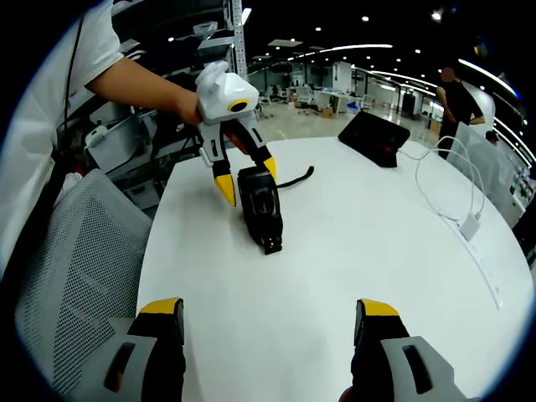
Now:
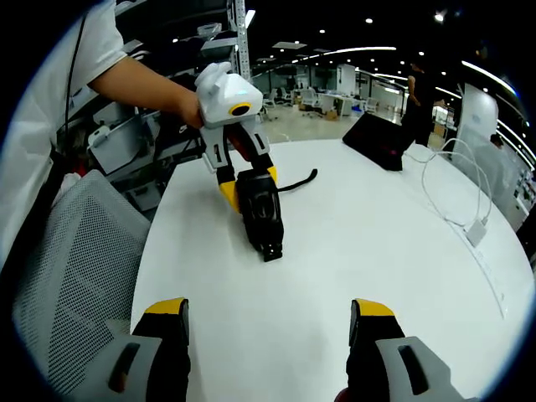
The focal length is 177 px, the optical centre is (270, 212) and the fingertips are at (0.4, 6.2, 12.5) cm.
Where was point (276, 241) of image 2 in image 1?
[276, 235]
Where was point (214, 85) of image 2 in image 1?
[214, 84]
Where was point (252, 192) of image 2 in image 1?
[253, 188]
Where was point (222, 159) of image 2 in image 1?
[218, 153]
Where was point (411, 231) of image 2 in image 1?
[406, 226]
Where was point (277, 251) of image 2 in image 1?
[277, 245]
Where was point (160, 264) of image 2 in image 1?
[162, 260]
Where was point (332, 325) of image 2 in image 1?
[330, 324]
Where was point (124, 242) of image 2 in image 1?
[125, 239]
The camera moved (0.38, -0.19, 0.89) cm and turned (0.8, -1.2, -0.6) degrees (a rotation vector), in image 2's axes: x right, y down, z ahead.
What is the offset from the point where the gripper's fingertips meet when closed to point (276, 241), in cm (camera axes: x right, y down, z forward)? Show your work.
Same point in image 1: (276, 235)
Lens distortion: small
With the camera's turn undone = (276, 235) rotated by (-0.8, 1.2, 0.6) degrees = (279, 238)
Shift in x = 279 - 276 = 3 px, too small to triangulate
Depth ≈ 21.6 cm
Right of the camera = (x - centre x) · depth / focal length = (276 - 270) · 21.6 / 177 = 0.7 cm
Down from the camera = (y - centre y) · depth / focal length = (241 - 212) · 21.6 / 177 = 3.5 cm
Offset = (right, down, depth) - fingertips = (0.7, 3.5, 21.6) - (0.4, 6.2, 12.5) = (0.3, -2.7, 9.1) cm
Between the fingers? no
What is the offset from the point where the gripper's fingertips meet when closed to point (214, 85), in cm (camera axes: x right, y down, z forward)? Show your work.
Same point in image 1: (214, 84)
Lens distortion: too large to triangulate
Depth ≈ 16.5 cm
Right of the camera ≈ -6.7 cm
Down from the camera ≈ -15.2 cm
Offset = (right, down, depth) - fingertips = (-6.7, -15.2, 16.5) - (0.4, 6.2, 12.5) = (-7.1, -21.4, 4.0) cm
Between the fingers? no
